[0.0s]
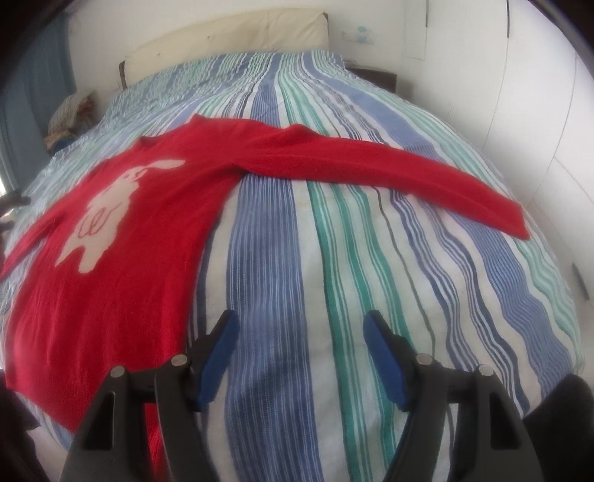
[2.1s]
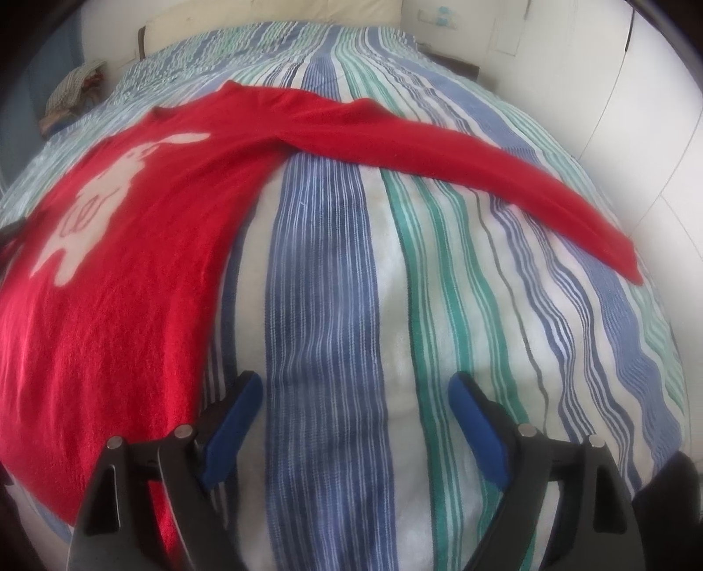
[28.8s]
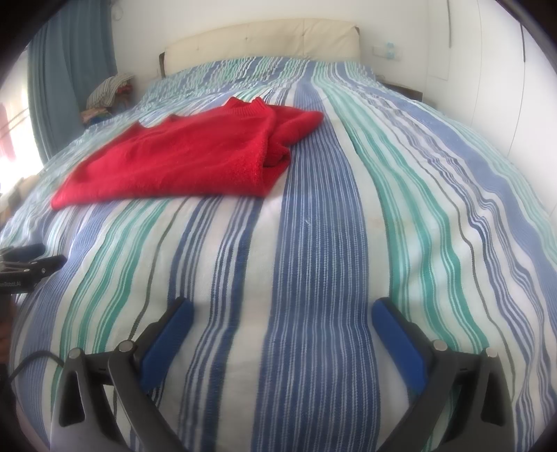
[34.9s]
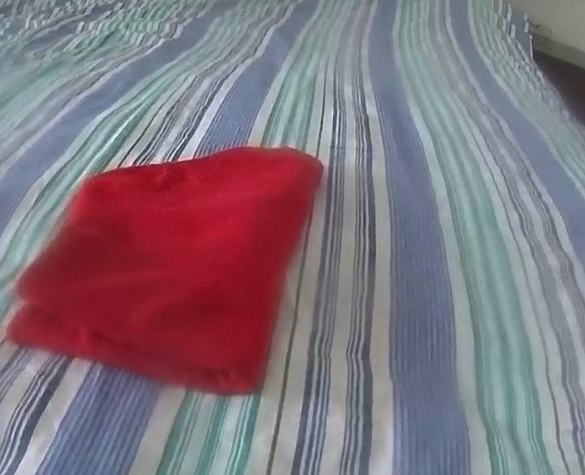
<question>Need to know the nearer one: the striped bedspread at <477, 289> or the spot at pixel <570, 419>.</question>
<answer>the spot at pixel <570, 419></answer>
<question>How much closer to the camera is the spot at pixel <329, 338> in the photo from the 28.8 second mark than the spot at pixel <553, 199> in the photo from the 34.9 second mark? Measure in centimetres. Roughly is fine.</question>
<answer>49 cm</answer>
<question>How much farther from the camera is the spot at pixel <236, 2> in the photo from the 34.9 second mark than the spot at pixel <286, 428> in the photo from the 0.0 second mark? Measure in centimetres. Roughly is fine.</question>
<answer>121 cm</answer>
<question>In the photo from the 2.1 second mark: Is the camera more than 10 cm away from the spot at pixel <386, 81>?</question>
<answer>yep</answer>
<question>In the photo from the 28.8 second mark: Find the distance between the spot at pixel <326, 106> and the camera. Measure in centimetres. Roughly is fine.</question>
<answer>~31 cm</answer>
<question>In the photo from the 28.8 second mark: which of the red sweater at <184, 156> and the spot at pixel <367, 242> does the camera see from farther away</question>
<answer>the red sweater at <184, 156></answer>
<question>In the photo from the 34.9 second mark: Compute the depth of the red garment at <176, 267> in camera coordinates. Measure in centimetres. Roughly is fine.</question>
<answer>~39 cm</answer>
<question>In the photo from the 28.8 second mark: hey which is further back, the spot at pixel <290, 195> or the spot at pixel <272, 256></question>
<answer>the spot at pixel <290, 195></answer>
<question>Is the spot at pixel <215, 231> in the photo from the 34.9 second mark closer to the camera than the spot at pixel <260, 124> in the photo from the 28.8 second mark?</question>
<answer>nope</answer>
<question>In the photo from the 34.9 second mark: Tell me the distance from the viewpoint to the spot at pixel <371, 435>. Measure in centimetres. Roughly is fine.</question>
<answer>~31 cm</answer>
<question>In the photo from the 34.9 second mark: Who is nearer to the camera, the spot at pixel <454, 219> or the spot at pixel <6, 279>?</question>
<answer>the spot at pixel <6, 279></answer>
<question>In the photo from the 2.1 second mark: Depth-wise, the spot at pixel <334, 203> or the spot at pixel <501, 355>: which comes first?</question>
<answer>the spot at pixel <501, 355></answer>
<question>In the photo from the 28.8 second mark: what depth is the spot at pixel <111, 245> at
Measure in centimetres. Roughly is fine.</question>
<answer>~12 cm</answer>
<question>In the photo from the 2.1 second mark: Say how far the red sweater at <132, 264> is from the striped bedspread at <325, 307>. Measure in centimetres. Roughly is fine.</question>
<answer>~12 cm</answer>
